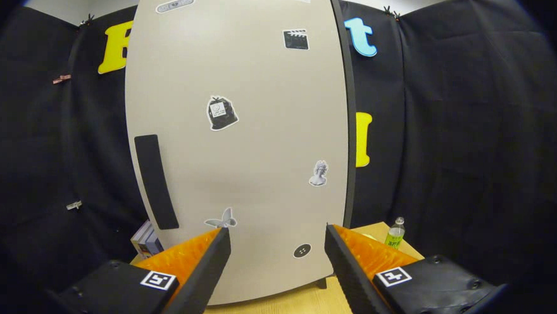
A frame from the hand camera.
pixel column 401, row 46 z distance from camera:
83.3 cm
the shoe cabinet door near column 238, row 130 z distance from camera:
25.8 cm
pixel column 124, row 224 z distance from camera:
71.9 cm
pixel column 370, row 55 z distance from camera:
80.6 cm
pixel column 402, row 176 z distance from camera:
97.8 cm
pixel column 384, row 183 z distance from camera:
99.3 cm
